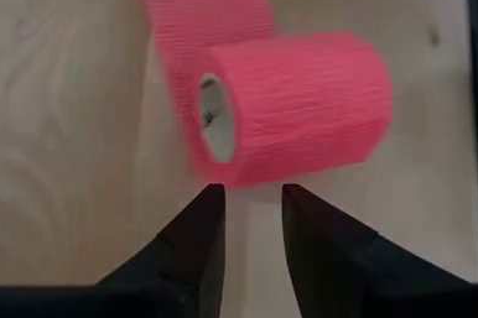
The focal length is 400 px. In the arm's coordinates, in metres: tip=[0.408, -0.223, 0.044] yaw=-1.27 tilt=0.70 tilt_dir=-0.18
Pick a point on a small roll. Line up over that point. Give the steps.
Small roll: pixel (292, 94)
Going straight down, the gripper lands at: (205, 209)
Gap right in the image ~ 0.009 m
Gap up in the image ~ 0.030 m
Image right, in the arm's axes = (cos(yaw), sin(yaw)) = (cos(-1.27), sin(-1.27)) = (0.296, -0.955)
Image up, in the arm's axes = (-sin(yaw), cos(yaw)) = (0.955, 0.296)
Move = gap right * image right + gap up * image up = 0.009 * (0.296, -0.955) + 0.030 * (0.955, 0.296) = (0.031, 0.000) m
Goal = tip + move = (0.408, -0.223) + (0.031, 0.000) = (0.439, -0.223) m
Length of the move = sqrt(0.031**2 + 0.000**2) = 0.031 m
Lined up before moving (within 0.02 m)? 0.031 >= 0.02, so no
